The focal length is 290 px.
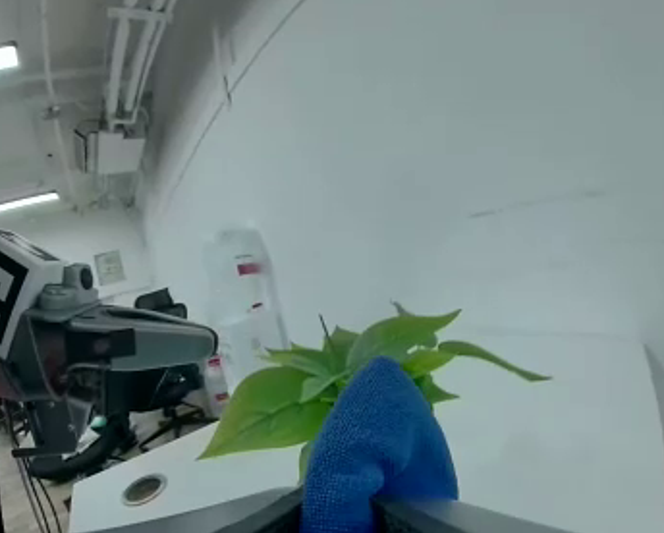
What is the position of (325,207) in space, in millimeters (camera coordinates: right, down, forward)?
(-27, -232, 1175)

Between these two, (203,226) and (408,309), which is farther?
(203,226)

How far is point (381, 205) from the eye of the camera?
0.96 meters

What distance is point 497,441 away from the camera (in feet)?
2.20

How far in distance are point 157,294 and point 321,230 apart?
179.1 cm

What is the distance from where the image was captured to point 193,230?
2551 millimetres

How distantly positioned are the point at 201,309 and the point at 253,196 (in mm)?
1701

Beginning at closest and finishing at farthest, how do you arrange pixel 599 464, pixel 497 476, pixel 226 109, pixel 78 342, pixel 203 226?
1. pixel 78 342
2. pixel 599 464
3. pixel 497 476
4. pixel 226 109
5. pixel 203 226

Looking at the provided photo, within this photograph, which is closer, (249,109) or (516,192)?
(516,192)

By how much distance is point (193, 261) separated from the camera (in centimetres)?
268.4

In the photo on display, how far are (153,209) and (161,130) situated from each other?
1.26 m

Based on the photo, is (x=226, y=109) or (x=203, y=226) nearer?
(x=226, y=109)

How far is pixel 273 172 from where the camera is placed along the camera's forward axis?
143.8 cm

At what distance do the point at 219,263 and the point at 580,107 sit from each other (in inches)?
60.44

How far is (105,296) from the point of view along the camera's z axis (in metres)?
4.69

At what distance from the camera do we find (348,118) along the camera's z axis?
3.368ft

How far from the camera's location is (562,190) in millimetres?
555

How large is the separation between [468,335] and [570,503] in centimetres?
57.3

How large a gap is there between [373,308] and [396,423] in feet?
3.14

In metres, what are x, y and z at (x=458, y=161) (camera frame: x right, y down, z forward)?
(0.325, -0.289, 0.743)

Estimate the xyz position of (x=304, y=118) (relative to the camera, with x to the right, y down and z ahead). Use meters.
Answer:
(-0.118, -0.617, 1.212)

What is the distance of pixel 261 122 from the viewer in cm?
146.3

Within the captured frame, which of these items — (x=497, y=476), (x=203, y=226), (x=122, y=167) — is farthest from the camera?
(x=122, y=167)
